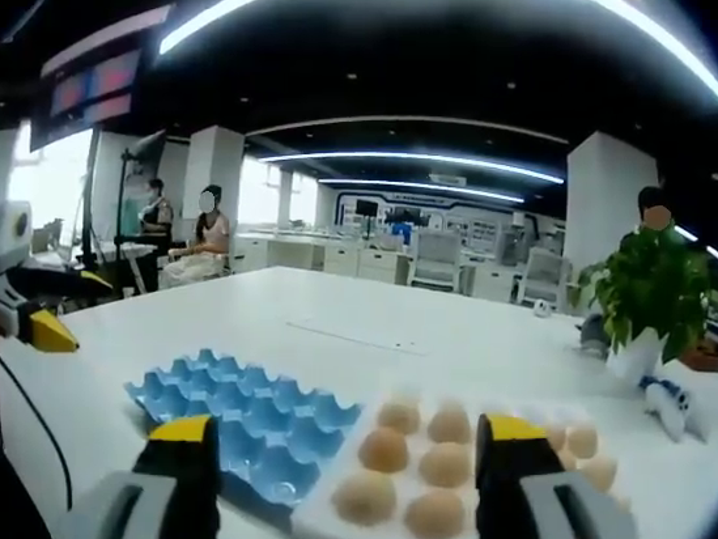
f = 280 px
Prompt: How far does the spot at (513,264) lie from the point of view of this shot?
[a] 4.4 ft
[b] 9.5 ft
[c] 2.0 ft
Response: b

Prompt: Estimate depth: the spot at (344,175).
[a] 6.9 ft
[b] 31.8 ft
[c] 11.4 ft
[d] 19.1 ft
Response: d

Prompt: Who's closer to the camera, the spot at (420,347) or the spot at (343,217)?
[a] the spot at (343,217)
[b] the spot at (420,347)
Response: b

